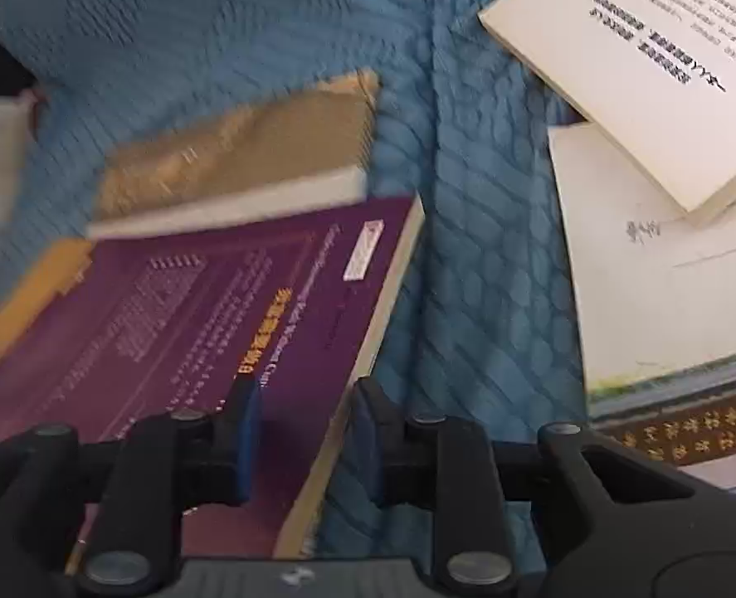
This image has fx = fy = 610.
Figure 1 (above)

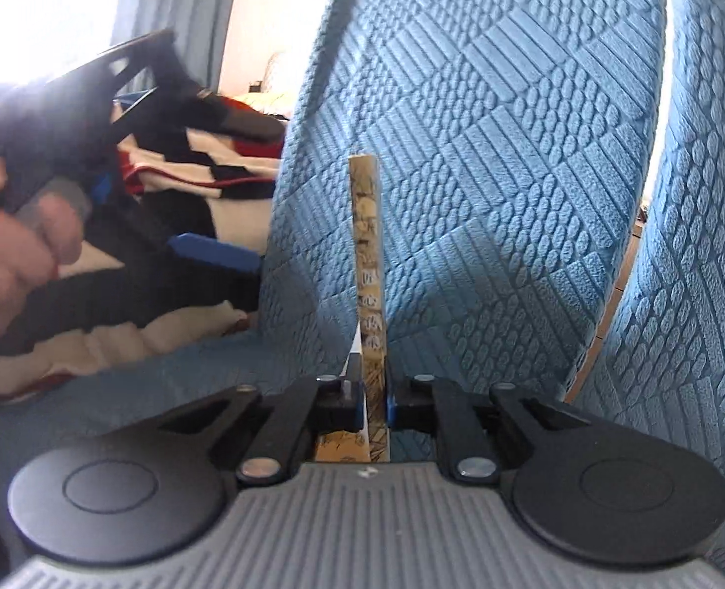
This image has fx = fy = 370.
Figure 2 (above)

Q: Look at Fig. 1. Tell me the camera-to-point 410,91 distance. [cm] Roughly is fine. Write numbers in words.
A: twenty-six centimetres
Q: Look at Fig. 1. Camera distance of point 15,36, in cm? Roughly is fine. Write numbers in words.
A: thirty-nine centimetres
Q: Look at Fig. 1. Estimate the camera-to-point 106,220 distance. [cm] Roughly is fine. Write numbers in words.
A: thirty-two centimetres
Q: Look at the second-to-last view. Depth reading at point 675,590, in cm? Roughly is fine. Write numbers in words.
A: five centimetres
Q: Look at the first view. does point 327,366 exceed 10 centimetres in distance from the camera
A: yep
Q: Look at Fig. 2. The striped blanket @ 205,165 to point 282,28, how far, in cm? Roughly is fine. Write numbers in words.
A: two hundred eleven centimetres
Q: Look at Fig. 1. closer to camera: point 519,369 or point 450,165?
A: point 519,369
